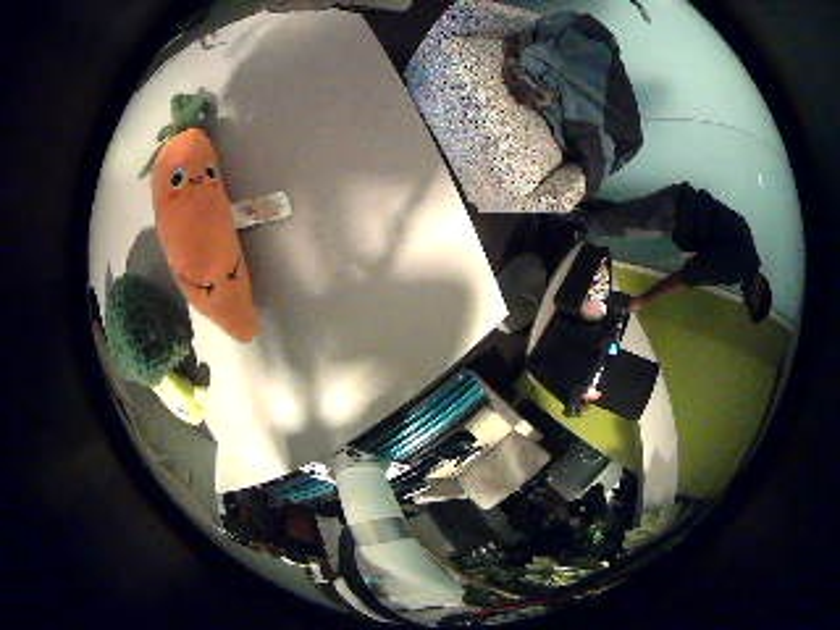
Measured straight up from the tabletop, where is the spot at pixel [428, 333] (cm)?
0.0 cm
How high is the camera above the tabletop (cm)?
16.8 cm
